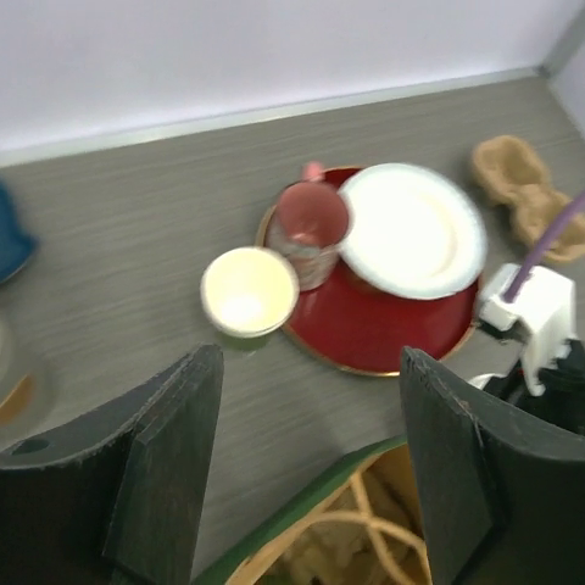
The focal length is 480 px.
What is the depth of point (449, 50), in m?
0.782
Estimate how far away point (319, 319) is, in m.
0.597
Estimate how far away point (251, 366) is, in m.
0.562
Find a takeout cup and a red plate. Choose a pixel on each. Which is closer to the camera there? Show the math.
Takeout cup: pixel (250, 291), depth ≈ 46.4 cm
Red plate: pixel (350, 323), depth ≈ 60.4 cm
Compare the depths: 46.4 < 60.4
Closer to the camera: takeout cup
